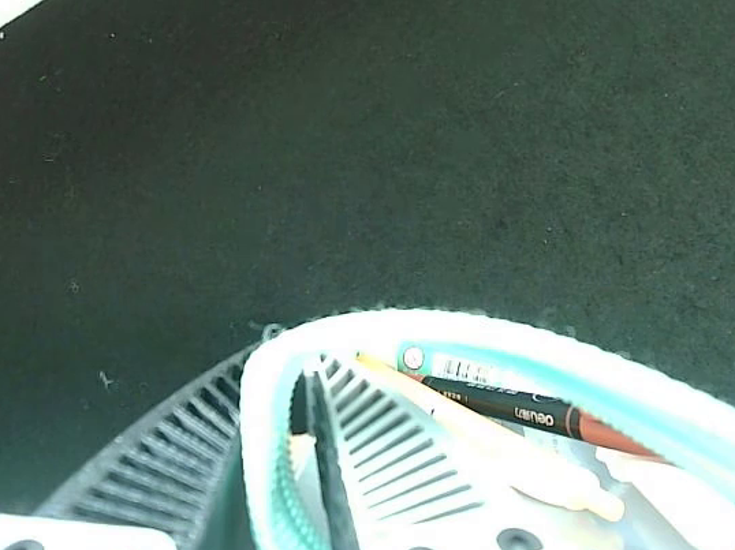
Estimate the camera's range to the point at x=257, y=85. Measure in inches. 11.8 inches
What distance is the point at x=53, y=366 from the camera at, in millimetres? 295 millimetres
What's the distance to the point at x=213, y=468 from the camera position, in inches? 3.9 inches
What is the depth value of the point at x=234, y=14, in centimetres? 30.6 centimetres
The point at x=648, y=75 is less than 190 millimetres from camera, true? nope
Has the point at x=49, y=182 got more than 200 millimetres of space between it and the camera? yep
